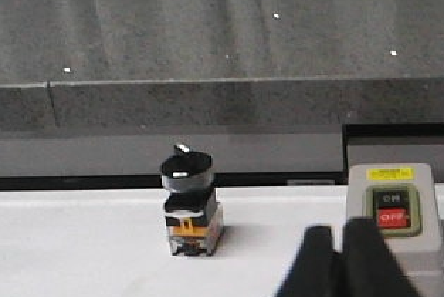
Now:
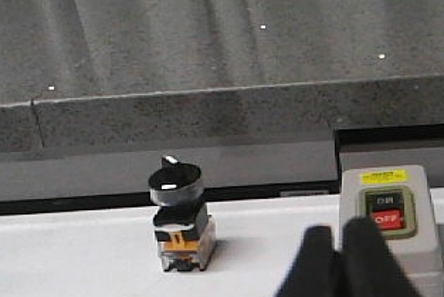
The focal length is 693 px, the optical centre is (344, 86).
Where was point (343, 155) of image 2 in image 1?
[351, 148]
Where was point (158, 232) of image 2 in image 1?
[168, 217]
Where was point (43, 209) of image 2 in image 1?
[54, 187]
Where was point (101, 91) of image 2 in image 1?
[116, 76]
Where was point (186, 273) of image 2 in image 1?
[194, 257]
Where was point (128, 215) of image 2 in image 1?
[138, 196]
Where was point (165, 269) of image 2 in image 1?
[173, 252]
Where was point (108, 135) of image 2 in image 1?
[121, 118]
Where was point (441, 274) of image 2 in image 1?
[443, 273]
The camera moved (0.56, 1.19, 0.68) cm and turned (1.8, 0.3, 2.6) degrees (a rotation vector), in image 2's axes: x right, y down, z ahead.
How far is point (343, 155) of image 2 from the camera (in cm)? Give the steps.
Same point in image 1: (351, 148)
Lens distortion: small
With the camera's turn undone = (351, 148) rotated by (-1.8, -0.3, -2.6) degrees = (351, 170)
Shift in y = 170 - 155 = 15 px
Pixels from centre = 170 - 86 = 84 px
Depth = (focal length * move down - pixels from centre * move ahead) / shift = (693 * 1.19 - 84 * 0.68) / 15 = (824.67 - 57.12) / 15 = 767.55 / 15 = 51.2 cm
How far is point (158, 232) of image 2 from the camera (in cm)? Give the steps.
Same point in image 1: (168, 217)
Lens distortion: small
With the camera's turn undone = (168, 217) rotated by (-1.8, -0.3, -2.6) degrees = (170, 248)
Shift in y = 248 - 232 = 16 px
Pixels from centre = 248 - 86 = 162 px
Depth = (focal length * move down - pixels from centre * move ahead) / shift = (693 * 1.19 - 162 * 0.68) / 16 = (824.67 - 110.16) / 16 = 714.51 / 16 = 44.7 cm
